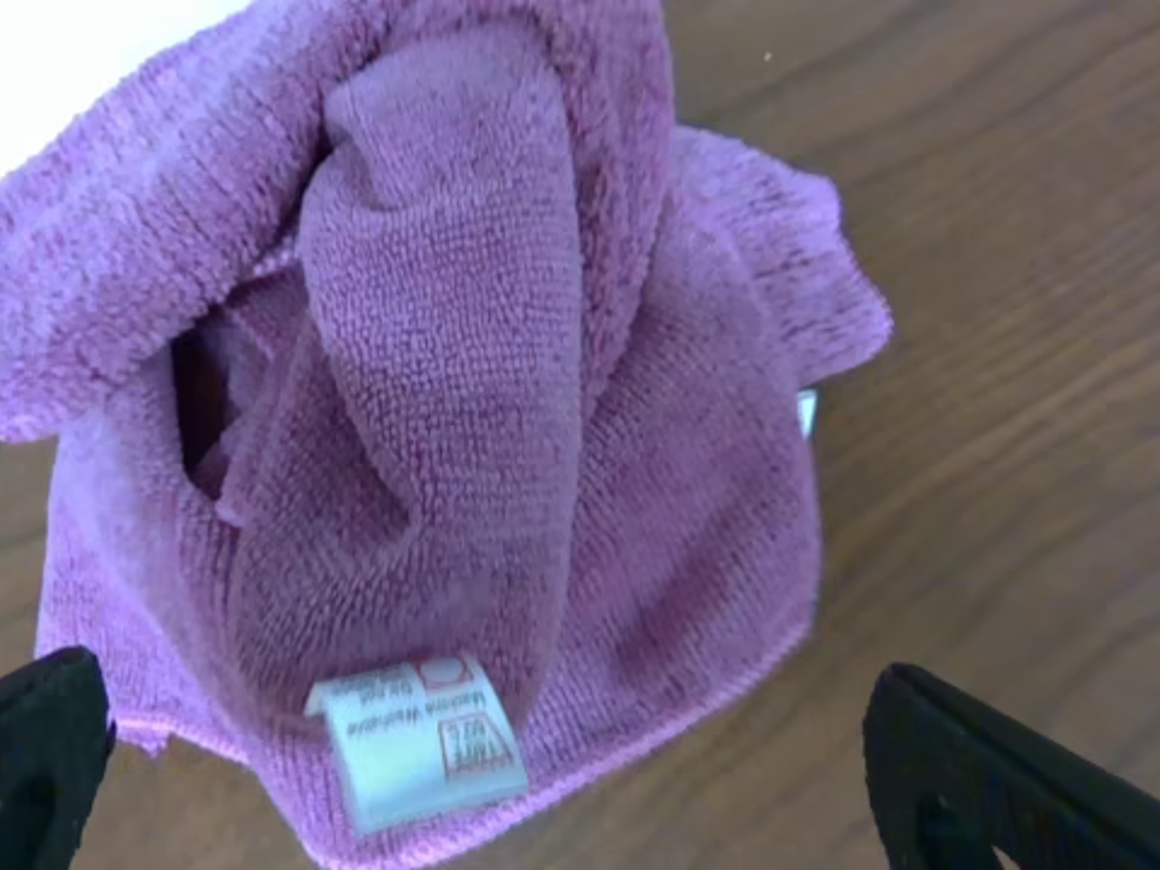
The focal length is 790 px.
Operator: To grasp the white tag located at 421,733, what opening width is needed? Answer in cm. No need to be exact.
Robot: It measures about 2 centimetres.
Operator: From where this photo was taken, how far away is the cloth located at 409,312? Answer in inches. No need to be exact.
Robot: Depth: 5 inches.
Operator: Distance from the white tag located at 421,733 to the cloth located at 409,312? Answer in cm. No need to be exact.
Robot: About 6 centimetres, straight-line.
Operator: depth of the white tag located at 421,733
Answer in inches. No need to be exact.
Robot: Somewhere near 4 inches.
